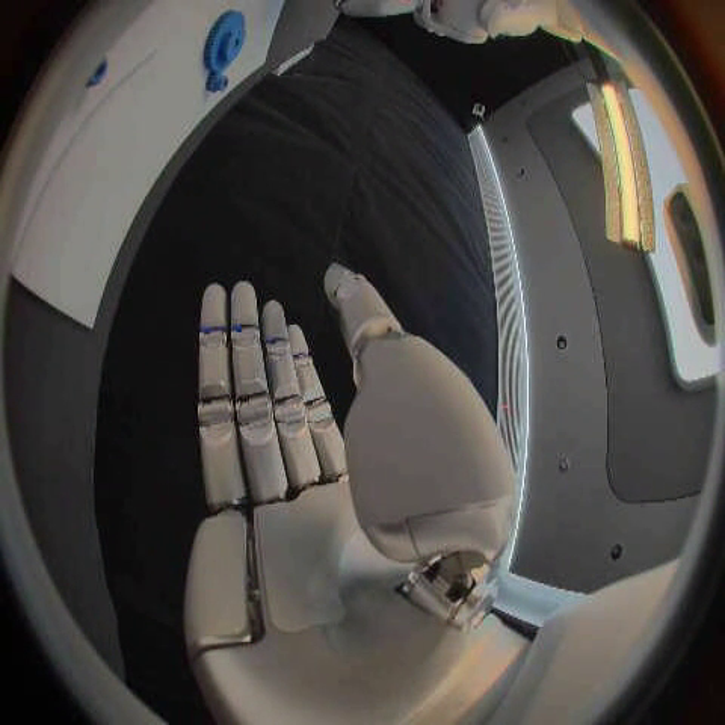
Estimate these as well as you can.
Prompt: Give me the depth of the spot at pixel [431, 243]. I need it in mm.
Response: 974 millimetres

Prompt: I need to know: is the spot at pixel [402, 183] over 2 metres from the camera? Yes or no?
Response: no

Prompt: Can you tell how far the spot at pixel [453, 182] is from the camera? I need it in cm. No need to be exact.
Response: 125 centimetres

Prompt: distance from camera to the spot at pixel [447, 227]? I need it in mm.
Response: 1089 millimetres

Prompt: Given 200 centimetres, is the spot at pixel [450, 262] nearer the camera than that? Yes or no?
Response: yes

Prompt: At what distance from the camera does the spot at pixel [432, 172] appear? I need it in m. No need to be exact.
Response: 1.09 metres

